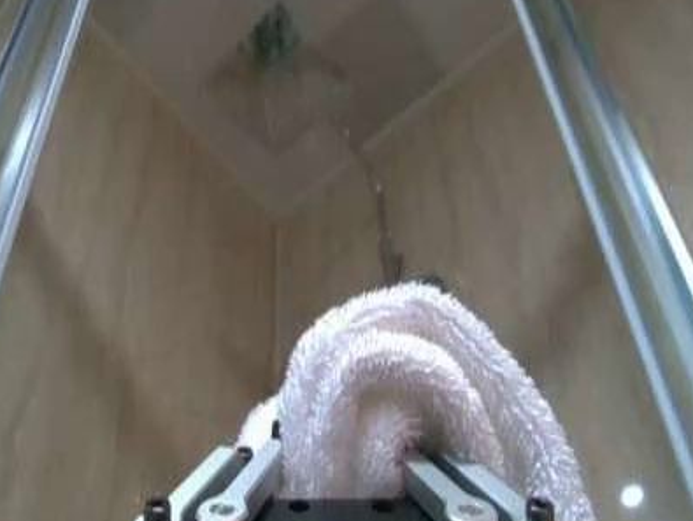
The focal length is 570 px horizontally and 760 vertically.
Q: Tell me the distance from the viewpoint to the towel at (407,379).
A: 0.6 feet
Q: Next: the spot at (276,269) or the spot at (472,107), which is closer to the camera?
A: the spot at (472,107)
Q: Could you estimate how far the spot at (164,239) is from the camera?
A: 4.2 feet
